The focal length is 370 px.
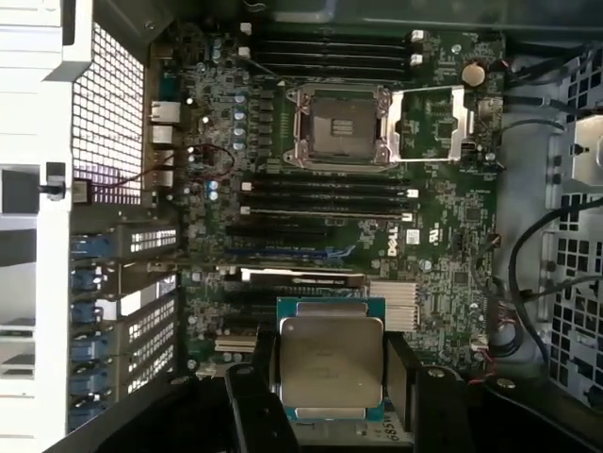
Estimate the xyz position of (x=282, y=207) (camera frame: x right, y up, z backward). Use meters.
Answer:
(-0.018, 0.021, -0.333)

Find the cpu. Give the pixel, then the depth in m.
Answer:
(333, 363), 0.155 m

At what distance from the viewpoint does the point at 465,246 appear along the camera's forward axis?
0.34 meters

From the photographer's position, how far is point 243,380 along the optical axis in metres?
0.11

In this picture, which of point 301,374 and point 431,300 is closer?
point 301,374

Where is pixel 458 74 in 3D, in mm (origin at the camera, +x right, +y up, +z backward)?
(139, 140, -330)

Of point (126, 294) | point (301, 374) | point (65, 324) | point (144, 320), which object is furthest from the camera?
point (144, 320)

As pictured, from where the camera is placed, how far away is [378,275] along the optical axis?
0.34 m

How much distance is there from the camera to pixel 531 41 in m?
0.34

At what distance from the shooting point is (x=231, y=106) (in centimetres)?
33.2

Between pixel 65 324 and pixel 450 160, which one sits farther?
pixel 450 160

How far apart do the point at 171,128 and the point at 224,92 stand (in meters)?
0.06

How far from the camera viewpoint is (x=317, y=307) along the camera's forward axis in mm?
159

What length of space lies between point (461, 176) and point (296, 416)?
26.4 cm

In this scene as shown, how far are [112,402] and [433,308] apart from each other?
10.46 inches

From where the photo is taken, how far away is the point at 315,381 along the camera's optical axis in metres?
0.15

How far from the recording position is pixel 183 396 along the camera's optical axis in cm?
10.0

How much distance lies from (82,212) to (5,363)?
23.8cm
